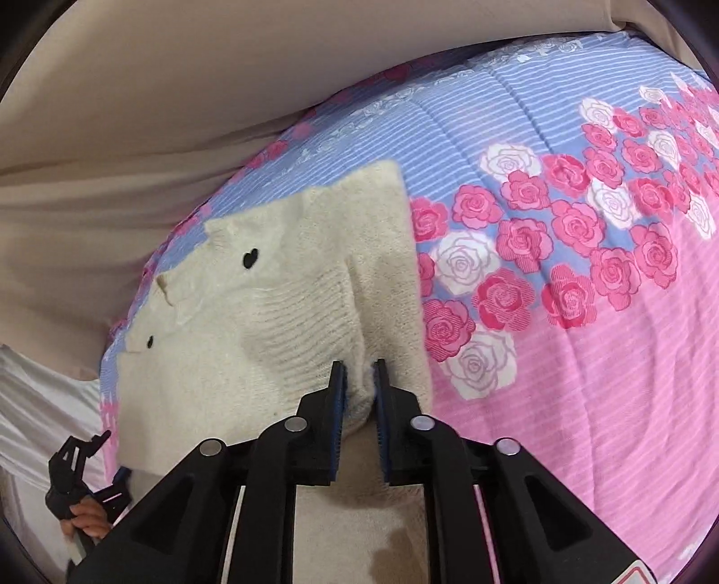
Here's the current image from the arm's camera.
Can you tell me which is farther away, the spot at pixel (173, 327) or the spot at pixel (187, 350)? spot at pixel (173, 327)
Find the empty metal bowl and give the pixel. no empty metal bowl in view
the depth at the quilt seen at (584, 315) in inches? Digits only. 3.8
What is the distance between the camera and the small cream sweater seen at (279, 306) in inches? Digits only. 6.7
